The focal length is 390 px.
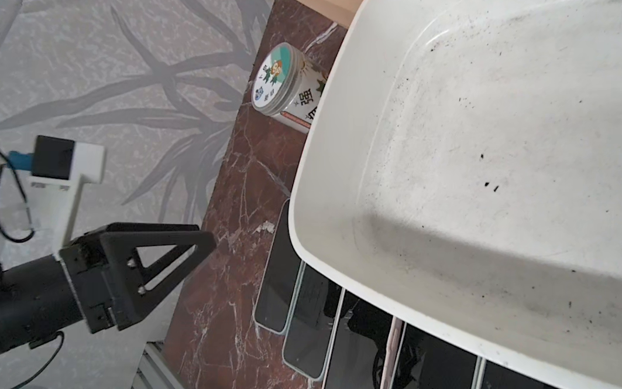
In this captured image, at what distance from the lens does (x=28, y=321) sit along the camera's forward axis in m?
0.35

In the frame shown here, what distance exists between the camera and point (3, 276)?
0.36 m

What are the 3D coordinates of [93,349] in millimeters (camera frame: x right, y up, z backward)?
(-347, -238, -749)

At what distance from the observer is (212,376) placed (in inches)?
22.69

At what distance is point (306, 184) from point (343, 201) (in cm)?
4.2

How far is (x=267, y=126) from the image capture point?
66.1cm

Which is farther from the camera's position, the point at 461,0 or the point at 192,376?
the point at 192,376

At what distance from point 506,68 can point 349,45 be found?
153 millimetres

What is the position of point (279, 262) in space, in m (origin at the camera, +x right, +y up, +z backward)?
(-0.035, -0.080, -0.522)

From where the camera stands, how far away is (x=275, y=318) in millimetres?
493

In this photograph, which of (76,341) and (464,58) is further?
(76,341)

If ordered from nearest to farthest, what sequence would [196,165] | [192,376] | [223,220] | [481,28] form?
1. [481,28]
2. [192,376]
3. [223,220]
4. [196,165]

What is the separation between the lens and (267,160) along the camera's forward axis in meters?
0.63

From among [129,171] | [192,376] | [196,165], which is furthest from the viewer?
[196,165]

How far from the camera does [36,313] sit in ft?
1.14

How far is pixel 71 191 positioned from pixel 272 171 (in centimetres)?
27.8

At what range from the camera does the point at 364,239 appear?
1.251 ft

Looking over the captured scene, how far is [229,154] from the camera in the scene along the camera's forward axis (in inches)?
29.17

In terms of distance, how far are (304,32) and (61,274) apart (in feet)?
1.51

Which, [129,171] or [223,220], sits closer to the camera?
[223,220]

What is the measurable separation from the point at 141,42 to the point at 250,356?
52.9 centimetres

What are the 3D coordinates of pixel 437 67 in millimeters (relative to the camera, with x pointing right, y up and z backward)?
(130, 121, -383)

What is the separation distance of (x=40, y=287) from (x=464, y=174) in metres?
0.34
